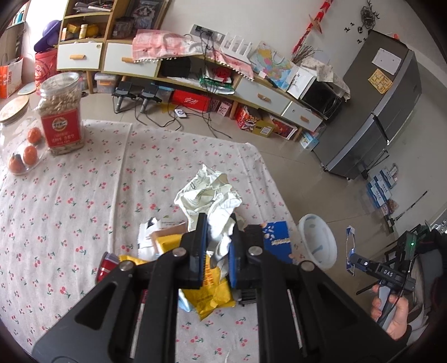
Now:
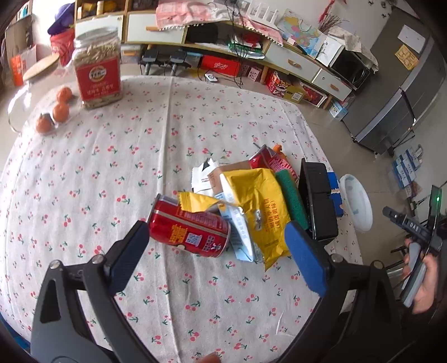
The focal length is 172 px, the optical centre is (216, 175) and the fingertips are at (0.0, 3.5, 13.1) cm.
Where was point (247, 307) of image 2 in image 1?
[192, 346]
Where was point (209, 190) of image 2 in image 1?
[151, 247]
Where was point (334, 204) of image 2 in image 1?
[282, 255]
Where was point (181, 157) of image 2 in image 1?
[130, 213]
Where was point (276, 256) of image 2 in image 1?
[210, 309]
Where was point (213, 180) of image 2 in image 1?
[153, 240]
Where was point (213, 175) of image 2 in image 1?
[152, 237]
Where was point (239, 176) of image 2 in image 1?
[172, 241]
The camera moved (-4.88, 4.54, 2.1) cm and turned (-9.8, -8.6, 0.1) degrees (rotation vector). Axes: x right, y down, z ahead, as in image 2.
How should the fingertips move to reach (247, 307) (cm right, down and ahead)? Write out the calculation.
Match in image 1: (192, 346)
Lens distortion: too large to triangulate
Depth ≈ 17.4 cm
Right of the camera ≈ 4.2 cm
Down from the camera ≈ 17.3 cm
From the fingertips = (right, down, depth) - fingertips = (4.2, 17.3, 17.4) - (0.0, 3.5, 13.1) = (4.2, 13.8, 4.3) cm
Between the fingers? no
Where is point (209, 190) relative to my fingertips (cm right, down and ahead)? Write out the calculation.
Match in image 1: (151, 247)
Lens distortion: too large to triangulate
Depth ≈ 22.8 cm
Right of the camera = (x - centre x) × depth / focal length = (209 - 216) × 22.8 / 172 = -0.9 cm
Down from the camera = (y - centre y) × depth / focal length = (190 - 175) × 22.8 / 172 = 2.0 cm
From the fingertips = (right, down, depth) - fingertips = (-0.9, 2.0, 22.8) - (0.0, 3.5, 13.1) = (-0.9, -1.5, 9.7) cm
Between the fingers? no
